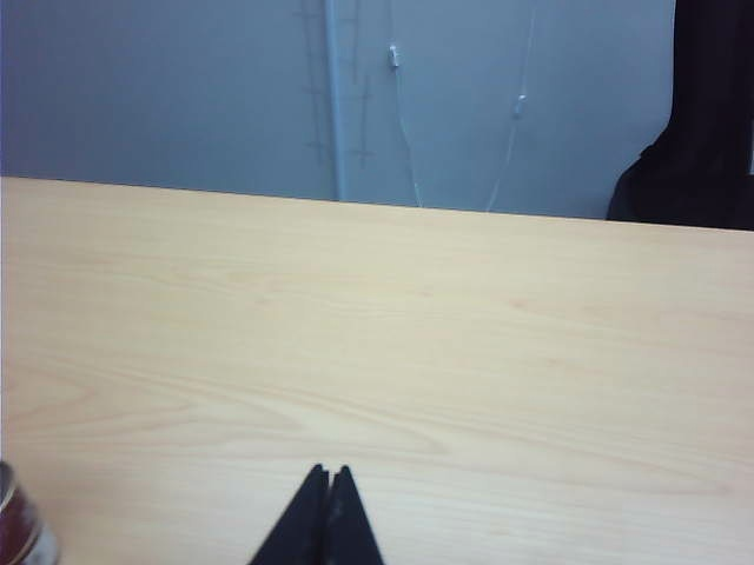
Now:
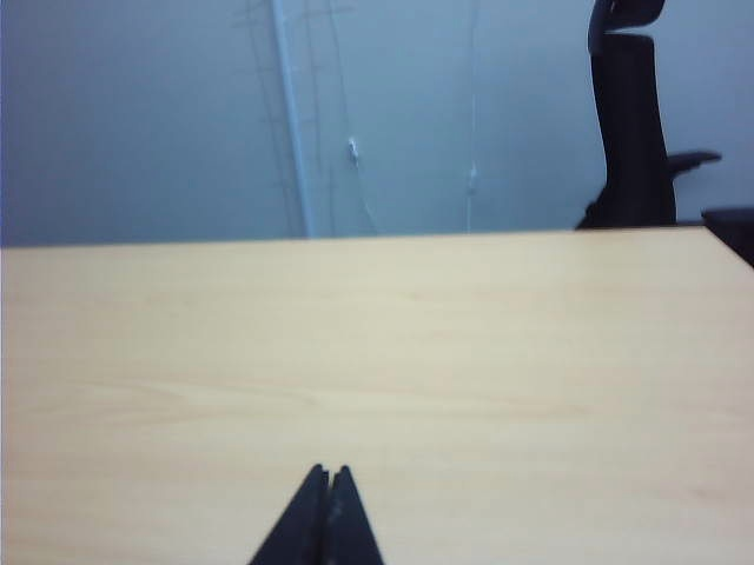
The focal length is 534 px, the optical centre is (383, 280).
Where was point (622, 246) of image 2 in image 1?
[734, 254]
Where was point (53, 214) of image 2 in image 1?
[63, 99]
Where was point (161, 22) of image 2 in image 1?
out of view
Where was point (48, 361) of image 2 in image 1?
[138, 352]
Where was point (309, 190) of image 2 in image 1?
[341, 98]
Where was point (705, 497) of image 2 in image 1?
out of view
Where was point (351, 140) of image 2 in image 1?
[392, 46]
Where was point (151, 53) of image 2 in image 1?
out of view
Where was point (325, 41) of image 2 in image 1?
out of view
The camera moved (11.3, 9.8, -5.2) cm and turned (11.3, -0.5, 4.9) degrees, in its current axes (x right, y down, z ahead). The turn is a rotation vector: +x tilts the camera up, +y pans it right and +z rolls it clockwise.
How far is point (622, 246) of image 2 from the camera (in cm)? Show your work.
Match in image 1: (734, 254)
Lens distortion: small
With the camera's turn undone = (734, 254) rotated by (-11.3, 0.5, -4.9) degrees = (743, 329)
Parallax in x = 743 - 622 = 121 px
Pixels from centre = 743 - 383 = 360 px
Depth = (focal length * move right - pixels from centre * move ahead) / parallax = (534 * 11.3 - 360 * (-5.2)) / 121 = (6034.2 - (-1872)) / 121 = 7906.2 / 121 = 65.3 cm
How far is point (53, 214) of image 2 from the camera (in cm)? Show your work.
Match in image 1: (63, 99)
Lens distortion: small
With the camera's turn undone = (63, 99) rotated by (-11.3, 0.5, -4.9) degrees = (73, 237)
Parallax in y = 237 - 214 = 23 px
Pixels from centre = 237 - 280 = -43 px
Depth = (focal length * move down - pixels from centre * move ahead) / parallax = (534 * 9.8 - (-43) * (-5.2)) / 23 = (5233.2 - 223.6) / 23 = 5009.6 / 23 = 217.8 cm
